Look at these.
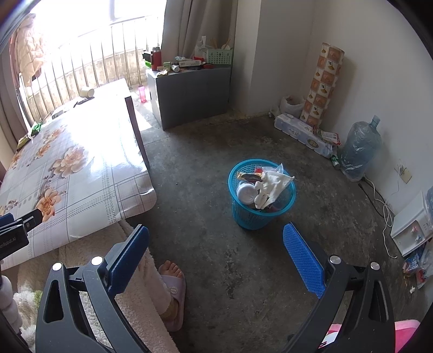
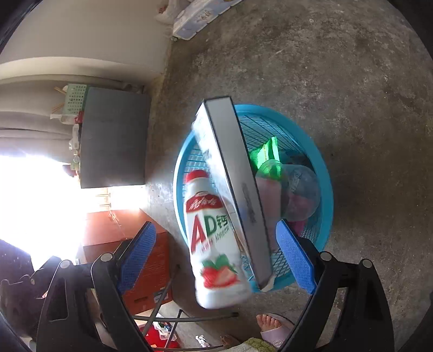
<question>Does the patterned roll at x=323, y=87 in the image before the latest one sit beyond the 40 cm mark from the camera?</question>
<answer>Yes</answer>
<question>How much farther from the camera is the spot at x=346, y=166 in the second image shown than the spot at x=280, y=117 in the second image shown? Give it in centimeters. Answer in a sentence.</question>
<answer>The difference in camera distance, the spot at x=346, y=166 in the second image shown minus the spot at x=280, y=117 in the second image shown, is 11.2 cm.</answer>
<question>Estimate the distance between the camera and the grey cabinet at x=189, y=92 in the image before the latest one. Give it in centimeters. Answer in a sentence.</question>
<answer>Relative to the camera, the grey cabinet at x=189, y=92 in the image before the latest one sits at a depth of 101.9 cm.</answer>
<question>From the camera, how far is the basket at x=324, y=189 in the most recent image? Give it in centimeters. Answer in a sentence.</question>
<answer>The basket at x=324, y=189 in the most recent image appears at a camera distance of 12.2 cm.</answer>
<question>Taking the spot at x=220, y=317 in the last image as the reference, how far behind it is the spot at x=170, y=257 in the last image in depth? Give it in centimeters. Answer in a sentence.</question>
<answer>The extra depth of the spot at x=170, y=257 in the last image over the spot at x=220, y=317 in the last image is 31.1 cm.</answer>
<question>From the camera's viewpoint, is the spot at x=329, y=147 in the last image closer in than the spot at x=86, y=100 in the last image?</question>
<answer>Yes</answer>
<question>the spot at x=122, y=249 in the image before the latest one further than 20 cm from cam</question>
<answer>No</answer>
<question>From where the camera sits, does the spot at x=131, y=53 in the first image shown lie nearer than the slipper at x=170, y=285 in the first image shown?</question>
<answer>No</answer>
